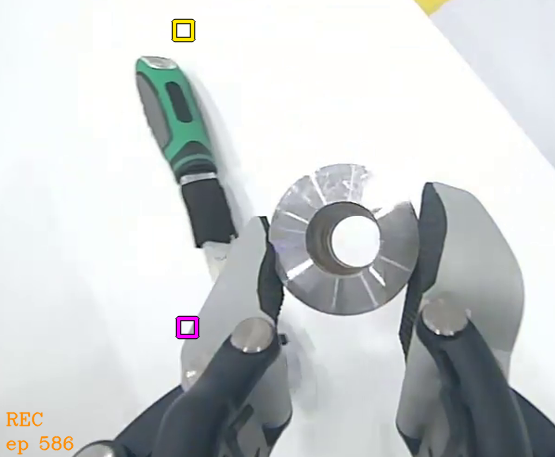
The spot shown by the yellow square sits 285 millimeters from the camera.
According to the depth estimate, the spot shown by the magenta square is 251 millimeters from the camera.
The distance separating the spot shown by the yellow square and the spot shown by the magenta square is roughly 179 millimeters.
